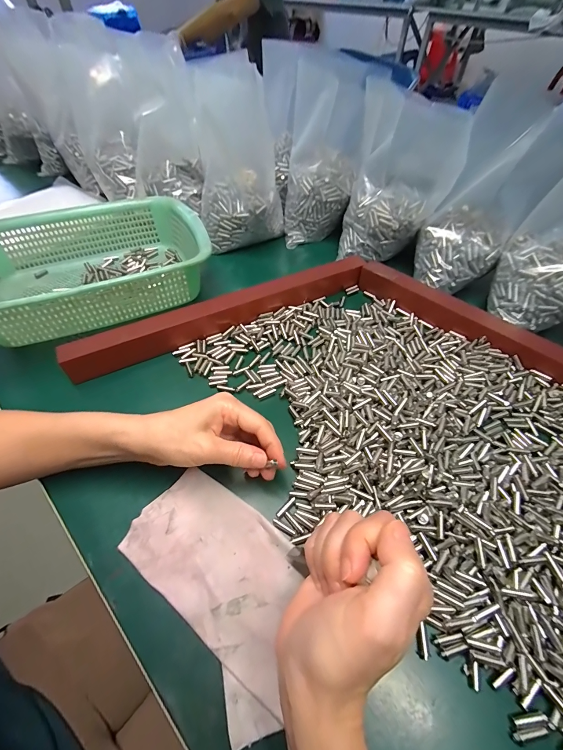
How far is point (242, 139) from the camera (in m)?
0.42
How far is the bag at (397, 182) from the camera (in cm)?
44.0
